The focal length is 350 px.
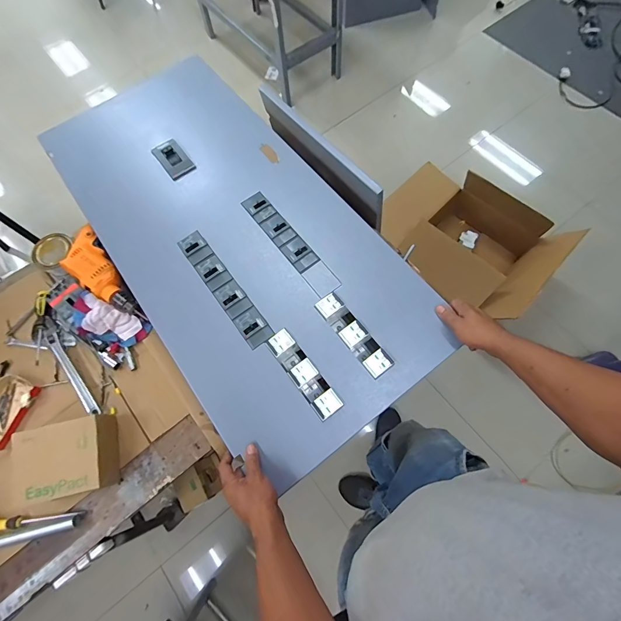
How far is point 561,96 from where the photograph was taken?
77.73 inches

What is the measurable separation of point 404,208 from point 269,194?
1.059 metres

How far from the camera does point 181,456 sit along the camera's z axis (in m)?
0.745

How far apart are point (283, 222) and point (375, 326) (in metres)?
0.298

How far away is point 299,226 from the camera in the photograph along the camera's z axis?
0.745 m

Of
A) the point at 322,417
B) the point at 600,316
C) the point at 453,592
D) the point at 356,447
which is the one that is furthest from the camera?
the point at 600,316

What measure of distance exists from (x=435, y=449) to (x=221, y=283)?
53.8cm

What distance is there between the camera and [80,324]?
79.6cm

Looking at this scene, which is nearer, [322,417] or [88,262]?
[322,417]

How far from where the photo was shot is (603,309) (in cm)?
155.0

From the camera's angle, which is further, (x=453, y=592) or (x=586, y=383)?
(x=586, y=383)

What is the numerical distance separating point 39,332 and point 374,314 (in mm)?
794

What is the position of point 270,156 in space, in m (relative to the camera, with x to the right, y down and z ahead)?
(-0.095, -0.366, 0.824)

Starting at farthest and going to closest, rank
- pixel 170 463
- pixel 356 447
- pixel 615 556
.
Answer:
1. pixel 356 447
2. pixel 170 463
3. pixel 615 556

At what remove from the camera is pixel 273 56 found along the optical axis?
1.829m

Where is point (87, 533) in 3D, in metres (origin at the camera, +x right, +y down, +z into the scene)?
(-0.459, 0.459, 0.711)

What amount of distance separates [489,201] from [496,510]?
1.407 m

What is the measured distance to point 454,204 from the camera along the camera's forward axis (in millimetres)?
1614

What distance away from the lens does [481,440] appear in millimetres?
1350

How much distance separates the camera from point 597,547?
227mm

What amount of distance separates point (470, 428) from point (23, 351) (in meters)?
1.477

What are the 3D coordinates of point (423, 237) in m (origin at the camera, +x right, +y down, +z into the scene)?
(0.441, -0.286, 1.349)

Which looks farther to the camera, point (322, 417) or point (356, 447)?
point (356, 447)
